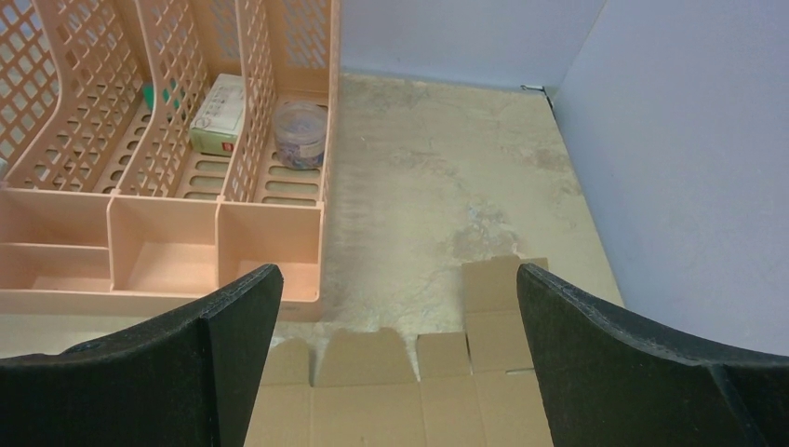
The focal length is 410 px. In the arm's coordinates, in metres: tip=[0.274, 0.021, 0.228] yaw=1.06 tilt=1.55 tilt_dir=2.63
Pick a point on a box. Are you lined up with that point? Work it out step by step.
Box: at (215, 128)
Spot straight below the gripper: (366, 417)
Error right in the picture ≈ -0.186 m
Error up in the picture ≈ 0.282 m
Picture right, in the arm's axes = (cos(yaw), sin(yaw)) = (cos(1.06), sin(1.06)) = (0.489, 0.872)
Picture up, in the arm's axes = (-sin(yaw), cos(yaw)) = (-0.872, 0.489)
Move = error right × picture right + error up × picture up = -0.186 × (0.489, 0.872) + 0.282 × (-0.872, 0.489) = (-0.337, -0.024) m
Goal = tip + move = (0.274, 0.021) + (-0.337, -0.024) = (-0.063, -0.003) m
Distance to move = √((-0.337)² + (-0.024)²) = 0.338 m
Lined up (within 0.02 m)? 0.338 ≥ 0.02, so no
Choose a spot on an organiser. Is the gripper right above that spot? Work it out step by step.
Organiser: at (140, 219)
Spot straight below the gripper: (366, 417)
Error right in the picture ≈ -0.203 m
Error up in the picture ≈ 0.136 m
Picture right, in the arm's axes = (cos(yaw), sin(yaw)) = (cos(1.06), sin(1.06)) = (0.489, 0.872)
Picture up, in the arm's axes = (-sin(yaw), cos(yaw)) = (-0.872, 0.489)
Move = error right × picture right + error up × picture up = -0.203 × (0.489, 0.872) + 0.136 × (-0.872, 0.489) = (-0.218, -0.111) m
Goal = tip + move = (0.274, 0.021) + (-0.218, -0.111) = (0.056, -0.090) m
Distance to move = √((-0.218)² + (-0.111)²) = 0.245 m
Lined up (within 0.02 m)? 0.245 ≥ 0.02, so no
